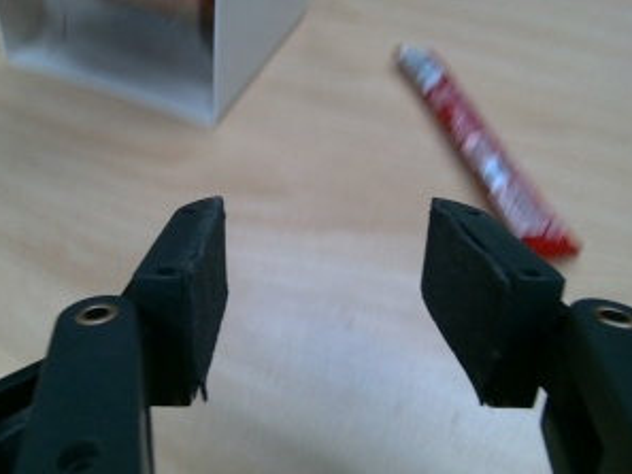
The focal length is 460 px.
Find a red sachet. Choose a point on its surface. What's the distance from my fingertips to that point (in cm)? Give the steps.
Where the fingertips would meet: at (325, 245), depth ≈ 11.2 cm
Red sachet: at (484, 151), depth ≈ 21.5 cm
Forward = object depth − fingertip depth = 21.5 − 11.2 = 10.3 cm
Right of the fingertips ≈ 8.2 cm
Down from the fingertips ≈ -3.8 cm
Total distance = √(forward² + right² + down²) = √(10.3² + 8.2² + (-3.8)²) = 13.7 cm
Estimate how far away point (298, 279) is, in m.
0.18
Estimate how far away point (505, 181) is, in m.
0.20
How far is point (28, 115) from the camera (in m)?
0.24
